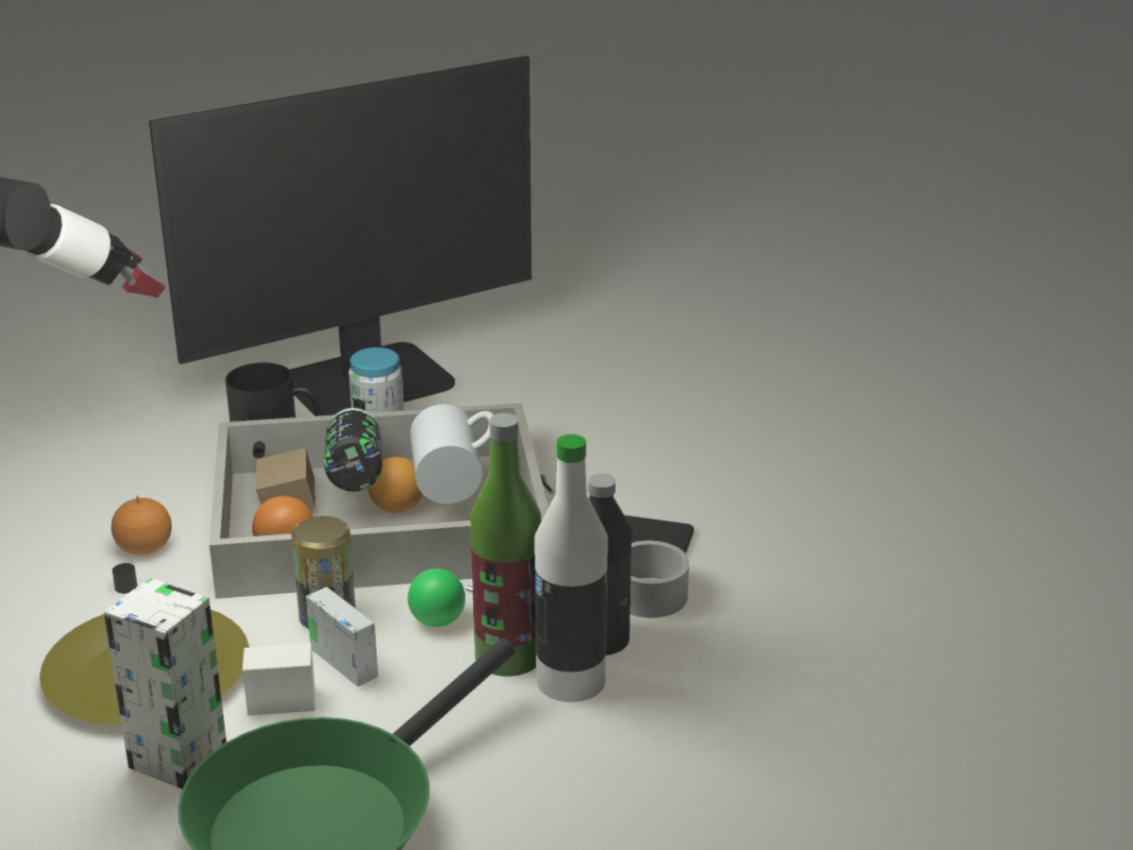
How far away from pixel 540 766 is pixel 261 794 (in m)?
0.28

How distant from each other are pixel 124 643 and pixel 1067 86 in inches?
109.26

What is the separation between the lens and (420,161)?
93.66 inches

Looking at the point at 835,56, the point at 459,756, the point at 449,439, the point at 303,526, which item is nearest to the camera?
the point at 459,756

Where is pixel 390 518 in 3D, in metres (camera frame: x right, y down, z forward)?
(-0.223, 0.119, 2.154)

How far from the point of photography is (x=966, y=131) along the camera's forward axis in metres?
3.48

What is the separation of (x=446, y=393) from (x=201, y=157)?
497 millimetres

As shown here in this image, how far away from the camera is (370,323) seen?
2.46m

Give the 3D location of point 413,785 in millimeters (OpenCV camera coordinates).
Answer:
(-151, 355, 1672)

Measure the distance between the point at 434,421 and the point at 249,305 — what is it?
1.212 ft

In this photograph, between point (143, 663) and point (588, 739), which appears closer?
point (143, 663)

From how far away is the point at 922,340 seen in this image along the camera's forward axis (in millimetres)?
2618

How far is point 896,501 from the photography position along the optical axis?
2197 millimetres

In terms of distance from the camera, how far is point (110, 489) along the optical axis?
2.22 m

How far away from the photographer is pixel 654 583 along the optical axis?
1946 mm

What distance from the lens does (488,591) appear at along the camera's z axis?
1822mm

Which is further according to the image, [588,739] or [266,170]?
[266,170]
